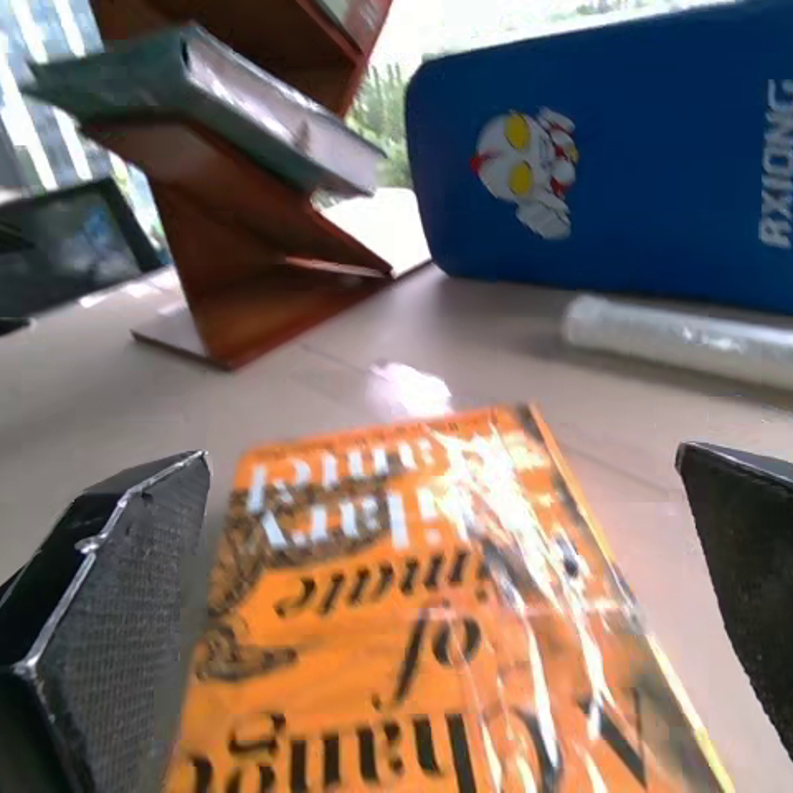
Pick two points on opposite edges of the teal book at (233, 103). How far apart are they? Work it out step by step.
True size ≈ 20.2 cm
Endpoints: (74, 56), (373, 145)
Apparent size = √((373 - 74)² + (145 - 56)²) = 312 px
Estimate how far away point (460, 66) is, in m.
0.445
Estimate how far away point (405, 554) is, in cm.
24.0
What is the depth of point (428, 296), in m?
0.534
